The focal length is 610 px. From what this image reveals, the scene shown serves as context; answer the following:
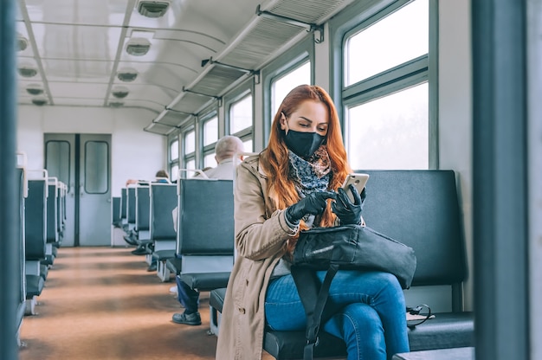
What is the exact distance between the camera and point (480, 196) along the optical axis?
570 millimetres

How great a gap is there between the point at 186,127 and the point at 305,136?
8.50m

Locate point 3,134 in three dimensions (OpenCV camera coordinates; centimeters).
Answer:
(-21, -4, 48)

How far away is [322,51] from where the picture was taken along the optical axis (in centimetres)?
479

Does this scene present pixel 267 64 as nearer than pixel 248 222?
No

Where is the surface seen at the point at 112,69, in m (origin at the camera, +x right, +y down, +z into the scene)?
(-2.28, -1.59, 8.85)

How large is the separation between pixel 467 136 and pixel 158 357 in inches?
78.3

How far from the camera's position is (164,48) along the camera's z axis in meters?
7.60

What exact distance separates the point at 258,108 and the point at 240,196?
4.26 metres

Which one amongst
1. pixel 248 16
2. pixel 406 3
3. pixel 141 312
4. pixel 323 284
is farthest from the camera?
pixel 248 16

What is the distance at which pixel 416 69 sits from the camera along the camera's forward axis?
346cm

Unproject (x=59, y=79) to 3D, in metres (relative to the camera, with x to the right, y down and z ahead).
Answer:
(-3.28, -1.56, 9.52)

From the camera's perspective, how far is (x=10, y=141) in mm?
487

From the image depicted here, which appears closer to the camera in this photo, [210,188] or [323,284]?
[323,284]

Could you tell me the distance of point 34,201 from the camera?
3.99 m

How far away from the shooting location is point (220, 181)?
4027 mm

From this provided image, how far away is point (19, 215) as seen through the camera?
266 cm

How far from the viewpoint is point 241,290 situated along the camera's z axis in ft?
7.09

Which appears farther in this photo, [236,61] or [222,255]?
[236,61]

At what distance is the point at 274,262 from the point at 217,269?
6.77 ft

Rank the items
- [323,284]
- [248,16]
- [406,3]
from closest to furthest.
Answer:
[323,284] < [406,3] < [248,16]

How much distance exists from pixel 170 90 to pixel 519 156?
9347 mm

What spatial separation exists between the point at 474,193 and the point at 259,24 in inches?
178
